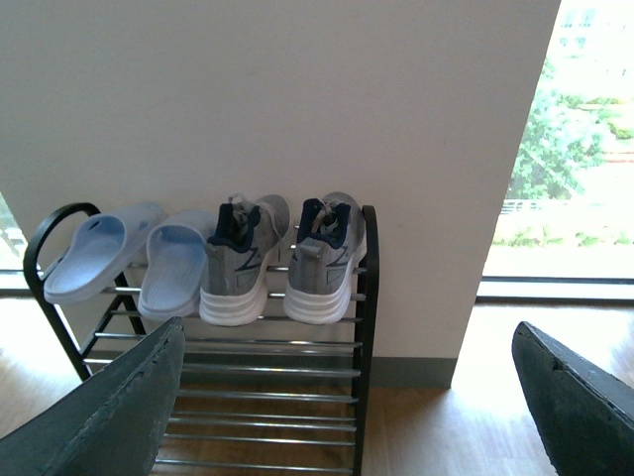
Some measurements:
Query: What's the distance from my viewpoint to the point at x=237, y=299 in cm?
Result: 47.4
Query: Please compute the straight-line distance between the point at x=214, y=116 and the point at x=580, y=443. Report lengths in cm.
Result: 54.6
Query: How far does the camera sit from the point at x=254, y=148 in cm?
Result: 56.1
